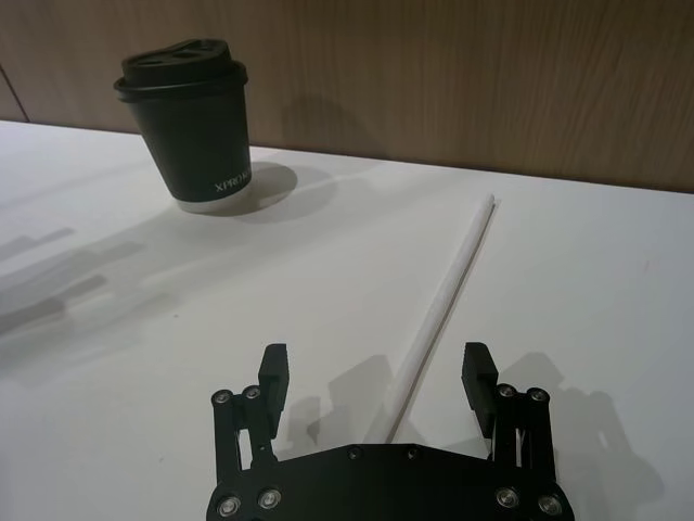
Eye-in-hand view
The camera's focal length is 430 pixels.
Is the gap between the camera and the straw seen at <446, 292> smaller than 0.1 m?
No.
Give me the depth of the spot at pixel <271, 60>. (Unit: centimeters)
About 38.3 cm.
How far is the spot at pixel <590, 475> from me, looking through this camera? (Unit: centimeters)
About 17.1 cm.
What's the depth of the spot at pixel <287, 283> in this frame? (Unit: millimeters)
About 270 mm.
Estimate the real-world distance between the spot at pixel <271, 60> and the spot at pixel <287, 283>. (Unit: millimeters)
About 228 mm.
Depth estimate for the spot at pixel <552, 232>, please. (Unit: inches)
About 11.7 in.
